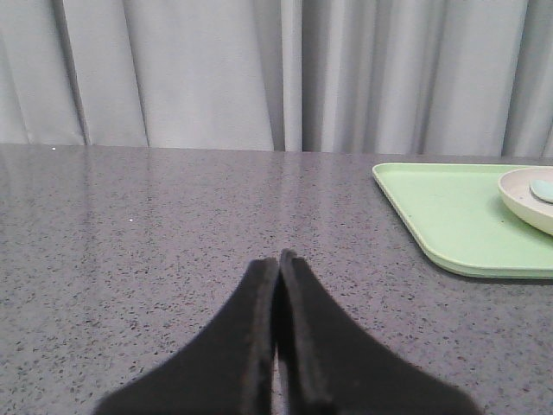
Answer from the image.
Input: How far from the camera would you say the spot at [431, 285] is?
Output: 302 millimetres
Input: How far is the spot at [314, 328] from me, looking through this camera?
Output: 80 millimetres
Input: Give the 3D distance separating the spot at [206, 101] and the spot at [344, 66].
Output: 210 millimetres
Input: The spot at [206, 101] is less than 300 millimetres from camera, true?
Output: No
